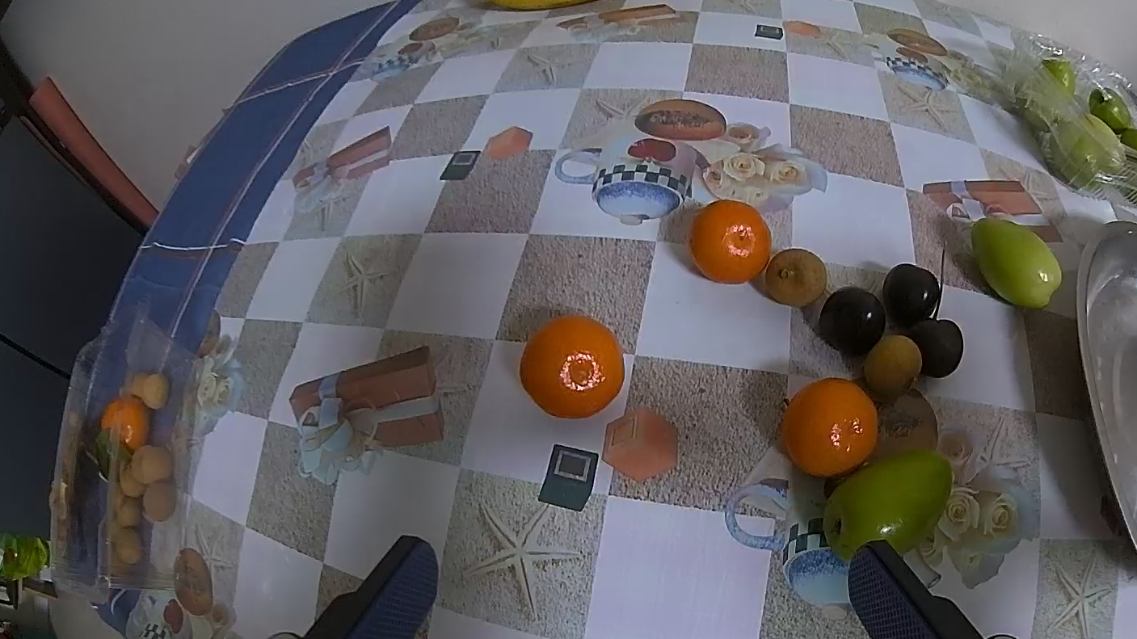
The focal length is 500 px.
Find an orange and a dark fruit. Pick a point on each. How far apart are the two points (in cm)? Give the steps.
Orange: pixel (570, 371), depth ≈ 18.4 cm
Dark fruit: pixel (937, 338), depth ≈ 18.4 cm
Offset in the image plane ≈ 15.4 cm
Depth offset = 18.4 − 18.4 = 0.0 cm
Distance = √(offset in the image plane² + depth offset²) = √(15.4² + 0.0²) = 15.4 cm
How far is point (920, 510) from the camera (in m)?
0.153
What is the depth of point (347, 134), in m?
0.303
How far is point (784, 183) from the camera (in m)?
0.240
